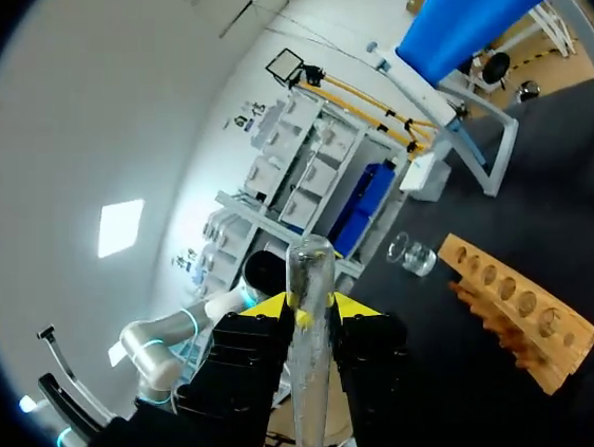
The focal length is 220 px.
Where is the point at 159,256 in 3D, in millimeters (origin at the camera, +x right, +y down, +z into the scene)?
(-2034, 498, 2823)

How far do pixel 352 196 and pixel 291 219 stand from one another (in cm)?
75.8

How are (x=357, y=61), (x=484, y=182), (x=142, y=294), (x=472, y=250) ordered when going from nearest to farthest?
(x=472, y=250), (x=484, y=182), (x=357, y=61), (x=142, y=294)

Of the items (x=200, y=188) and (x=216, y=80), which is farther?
(x=200, y=188)

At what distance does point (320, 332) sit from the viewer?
102 mm

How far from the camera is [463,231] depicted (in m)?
0.319

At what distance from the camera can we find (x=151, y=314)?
3.144 meters

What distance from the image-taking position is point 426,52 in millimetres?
161

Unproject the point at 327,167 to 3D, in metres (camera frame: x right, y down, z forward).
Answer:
(0.238, -0.440, 1.701)

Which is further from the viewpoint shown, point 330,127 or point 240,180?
point 240,180

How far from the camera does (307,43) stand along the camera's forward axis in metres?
1.999

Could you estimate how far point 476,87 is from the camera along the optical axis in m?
1.557

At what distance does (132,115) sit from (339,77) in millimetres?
2113

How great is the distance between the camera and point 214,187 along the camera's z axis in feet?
8.150

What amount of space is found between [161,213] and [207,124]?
1.287 m

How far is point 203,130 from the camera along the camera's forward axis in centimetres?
237.5

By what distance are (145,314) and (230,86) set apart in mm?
3906
